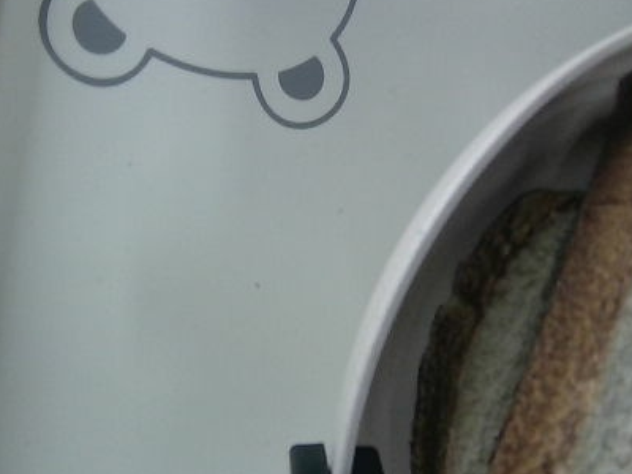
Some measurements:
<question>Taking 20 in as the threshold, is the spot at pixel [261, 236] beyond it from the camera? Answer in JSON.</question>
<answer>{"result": false}</answer>
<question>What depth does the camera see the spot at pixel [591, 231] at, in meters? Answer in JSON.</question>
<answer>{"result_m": 0.191}</answer>
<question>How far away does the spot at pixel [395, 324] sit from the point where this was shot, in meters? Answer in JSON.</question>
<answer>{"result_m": 0.200}</answer>
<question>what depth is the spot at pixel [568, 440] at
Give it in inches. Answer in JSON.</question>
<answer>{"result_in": 6.3}</answer>
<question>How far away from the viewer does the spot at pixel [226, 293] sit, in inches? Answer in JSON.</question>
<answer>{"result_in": 9.9}</answer>
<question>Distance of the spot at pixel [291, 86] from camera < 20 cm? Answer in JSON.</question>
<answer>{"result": false}</answer>
